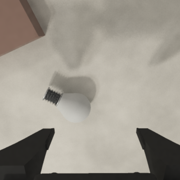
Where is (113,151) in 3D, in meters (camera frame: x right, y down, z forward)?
(0.028, 0.074, 0.190)

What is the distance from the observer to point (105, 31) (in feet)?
0.467

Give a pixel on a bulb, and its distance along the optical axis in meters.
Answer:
(70, 105), 0.140 meters

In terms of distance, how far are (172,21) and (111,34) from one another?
0.055m

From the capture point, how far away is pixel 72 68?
6.03 inches

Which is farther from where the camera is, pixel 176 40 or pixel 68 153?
pixel 68 153

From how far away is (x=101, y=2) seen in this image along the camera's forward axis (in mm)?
134

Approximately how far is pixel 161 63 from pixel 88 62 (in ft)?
0.232

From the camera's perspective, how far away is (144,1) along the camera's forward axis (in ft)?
0.442

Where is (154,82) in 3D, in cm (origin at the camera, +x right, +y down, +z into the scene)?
(6.6, -0.8, 16.0)

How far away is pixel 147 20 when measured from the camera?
5.50 inches

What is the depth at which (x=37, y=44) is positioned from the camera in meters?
0.145

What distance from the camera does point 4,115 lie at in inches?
6.64

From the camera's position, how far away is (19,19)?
0.387 ft

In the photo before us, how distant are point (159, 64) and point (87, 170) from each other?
152mm

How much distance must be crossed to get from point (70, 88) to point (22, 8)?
7.6 cm
